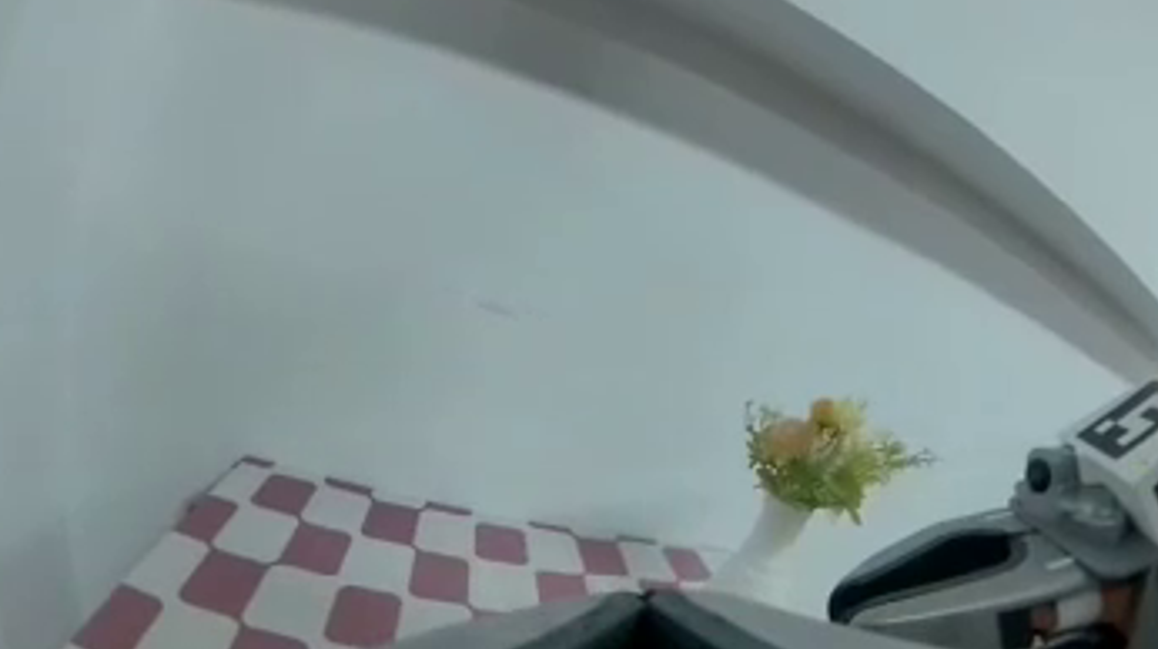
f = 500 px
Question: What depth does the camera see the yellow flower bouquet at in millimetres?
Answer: 488

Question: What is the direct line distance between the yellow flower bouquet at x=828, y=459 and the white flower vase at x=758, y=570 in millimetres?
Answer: 144

